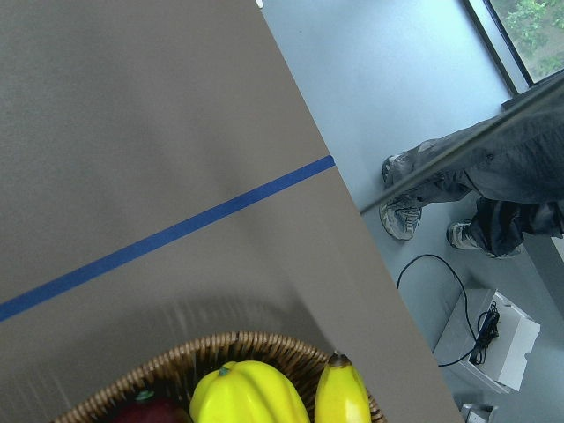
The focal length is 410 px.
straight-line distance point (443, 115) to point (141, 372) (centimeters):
151
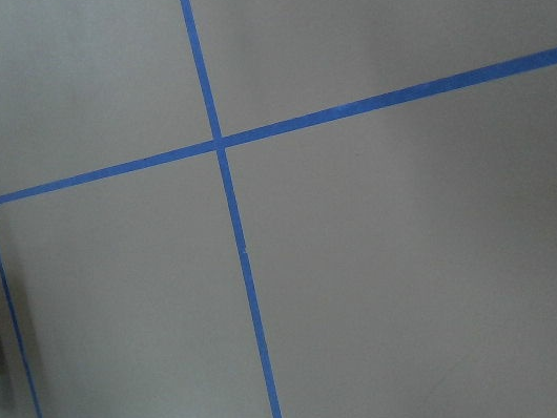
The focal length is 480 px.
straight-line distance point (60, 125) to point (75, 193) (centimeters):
8
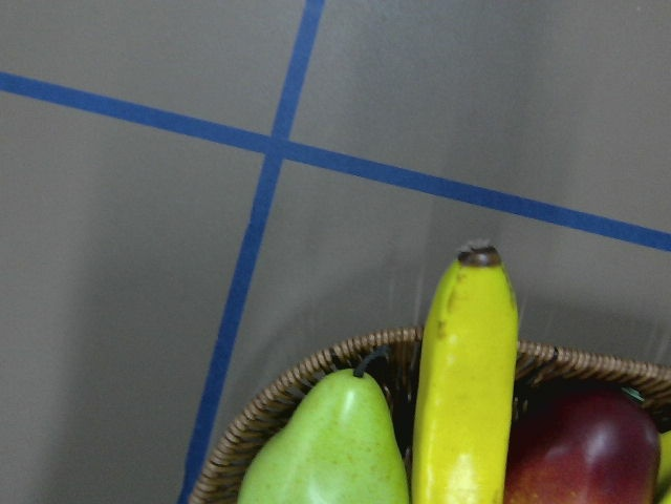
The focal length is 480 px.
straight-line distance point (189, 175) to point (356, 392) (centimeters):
15
